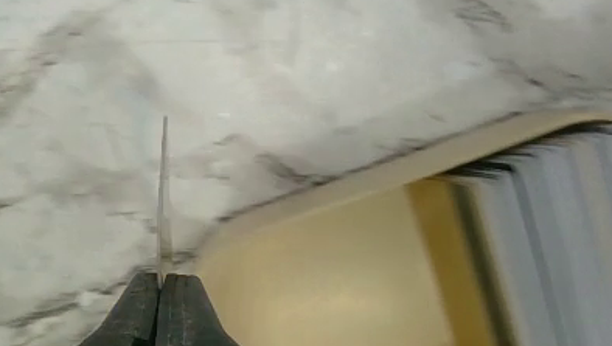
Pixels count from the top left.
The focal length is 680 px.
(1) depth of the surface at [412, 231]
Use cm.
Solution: 28.7 cm
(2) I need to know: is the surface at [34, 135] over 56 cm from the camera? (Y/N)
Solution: N
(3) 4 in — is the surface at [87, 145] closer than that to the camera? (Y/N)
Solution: N
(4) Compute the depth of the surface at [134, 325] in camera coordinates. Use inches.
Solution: 4.1 in
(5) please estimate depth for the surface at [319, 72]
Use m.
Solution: 0.277 m
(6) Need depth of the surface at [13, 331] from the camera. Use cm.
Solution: 26.6 cm
